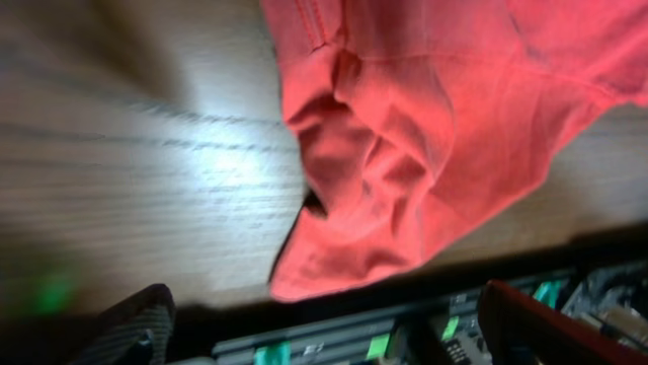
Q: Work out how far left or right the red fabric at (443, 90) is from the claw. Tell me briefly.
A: Roughly 5.9 cm to the right.
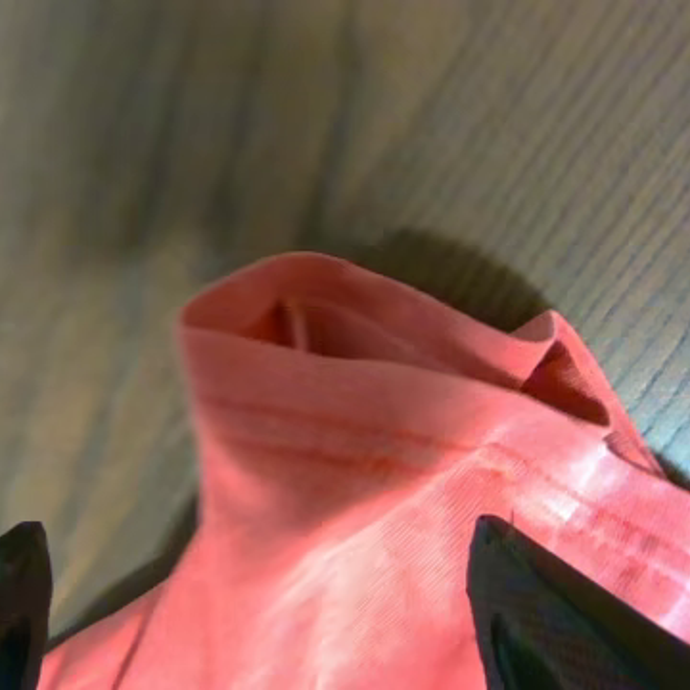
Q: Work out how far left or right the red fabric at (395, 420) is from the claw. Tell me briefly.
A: Roughly 3.3 cm to the right.
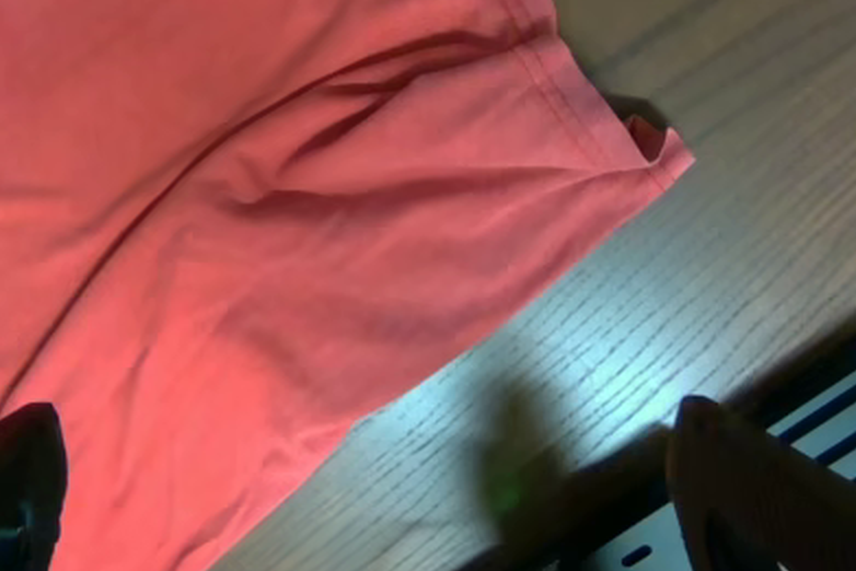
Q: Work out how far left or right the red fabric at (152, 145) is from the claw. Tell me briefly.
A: Roughly 9.8 cm to the left.
